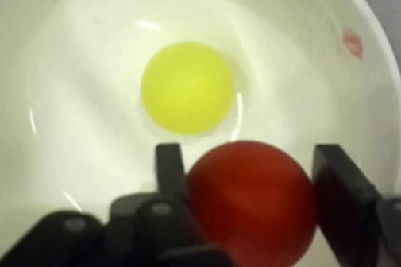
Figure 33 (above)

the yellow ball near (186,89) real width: 4.1 cm.
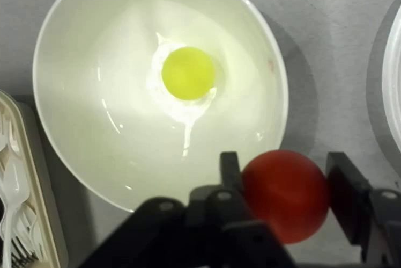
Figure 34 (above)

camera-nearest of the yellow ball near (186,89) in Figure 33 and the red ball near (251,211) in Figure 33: The red ball.
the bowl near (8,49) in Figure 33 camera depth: 26.0 cm.
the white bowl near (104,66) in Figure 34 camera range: 32.2 cm.
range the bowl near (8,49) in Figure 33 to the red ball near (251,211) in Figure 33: 14.6 cm.
